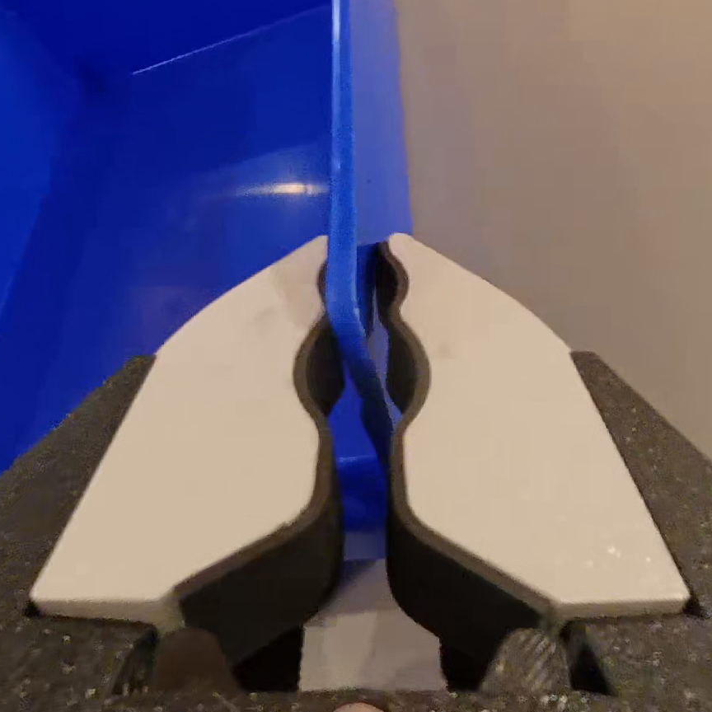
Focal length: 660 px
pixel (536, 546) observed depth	7.1 cm.
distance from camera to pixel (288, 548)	7.1 cm.
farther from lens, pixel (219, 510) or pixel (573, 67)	Pixel (573, 67).
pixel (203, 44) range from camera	34.3 cm.
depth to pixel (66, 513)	7.4 cm.
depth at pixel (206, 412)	8.6 cm.
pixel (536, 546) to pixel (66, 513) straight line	5.0 cm.
